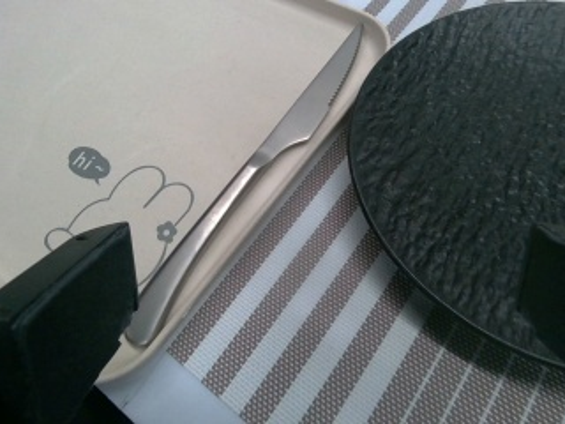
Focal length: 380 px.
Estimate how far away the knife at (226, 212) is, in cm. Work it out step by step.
True size: about 21.8 cm
Edges: (129, 338), (359, 43)
Size in the image = sqrt((359 - 129)^2 + (338 - 43)^2) = 374 px
Depth = focal length * true size / size in the image = 380 * 21.8 / 374 = 22.1 cm
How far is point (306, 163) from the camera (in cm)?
21.2
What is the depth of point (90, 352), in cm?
7.1
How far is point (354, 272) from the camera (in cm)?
19.0
